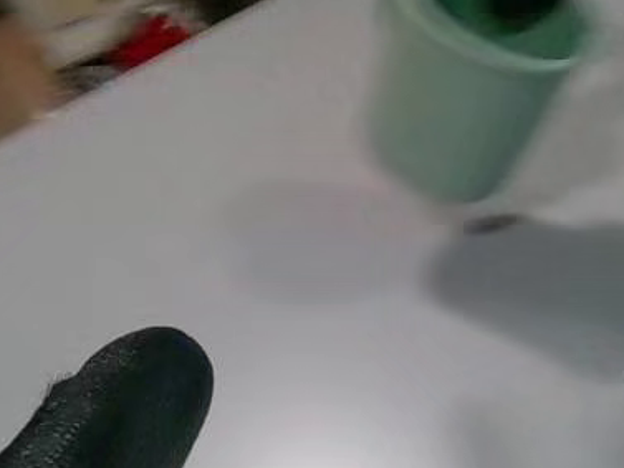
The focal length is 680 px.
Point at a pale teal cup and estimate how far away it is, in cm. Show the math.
Pixel: (465, 85)
Edge pixels: (383, 26), (542, 122)
Size in the image = sqrt((542 - 383)^2 + (122 - 26)^2) = 186 px
Physical size ≈ 7.0 cm
Depth = focal length * physical size / size in the image = 680 * 7.0 / 186 = 25.6 cm
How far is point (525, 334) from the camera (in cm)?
29.6
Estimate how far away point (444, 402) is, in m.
0.28
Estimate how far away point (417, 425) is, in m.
0.27
